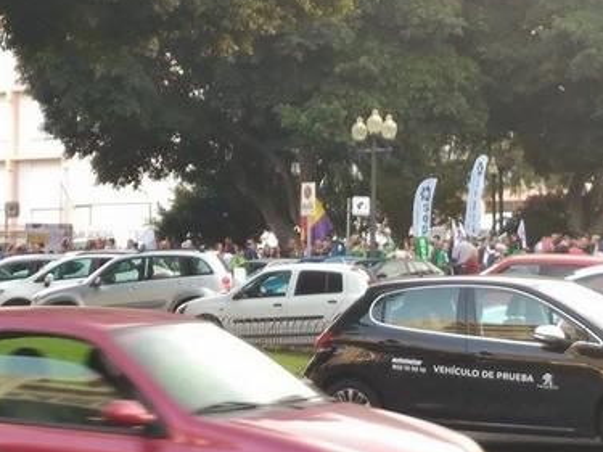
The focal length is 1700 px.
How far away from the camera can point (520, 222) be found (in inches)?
1818

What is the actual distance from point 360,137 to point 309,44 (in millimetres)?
7316

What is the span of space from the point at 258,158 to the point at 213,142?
1797mm

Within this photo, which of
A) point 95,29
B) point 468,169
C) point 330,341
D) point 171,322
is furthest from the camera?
point 468,169

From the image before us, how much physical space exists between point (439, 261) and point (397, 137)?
10.0 meters

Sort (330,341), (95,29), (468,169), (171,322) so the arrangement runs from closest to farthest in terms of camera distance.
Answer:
(171,322), (330,341), (95,29), (468,169)

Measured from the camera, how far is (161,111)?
4886cm

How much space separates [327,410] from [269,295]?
64.3 feet

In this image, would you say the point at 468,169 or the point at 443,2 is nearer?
the point at 443,2

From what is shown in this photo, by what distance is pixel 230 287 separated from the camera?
33125 millimetres

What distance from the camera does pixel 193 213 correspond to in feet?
206

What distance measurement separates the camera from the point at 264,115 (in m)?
49.4

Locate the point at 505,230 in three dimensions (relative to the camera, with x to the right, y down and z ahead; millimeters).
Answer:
(6276, 148, 52086)

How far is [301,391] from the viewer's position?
8.84 metres

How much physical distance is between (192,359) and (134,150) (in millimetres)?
45505

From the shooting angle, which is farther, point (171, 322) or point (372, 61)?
point (372, 61)

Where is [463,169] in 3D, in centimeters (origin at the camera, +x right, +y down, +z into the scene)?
(561, -195, 5862)

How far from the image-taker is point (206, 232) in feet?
206

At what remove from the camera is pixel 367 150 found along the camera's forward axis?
42806 millimetres

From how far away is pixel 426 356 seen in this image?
14.8 m

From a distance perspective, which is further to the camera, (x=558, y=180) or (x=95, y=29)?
(x=558, y=180)

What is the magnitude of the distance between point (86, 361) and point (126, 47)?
13914 millimetres

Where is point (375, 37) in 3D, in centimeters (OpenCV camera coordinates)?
(214, -544, 4918)
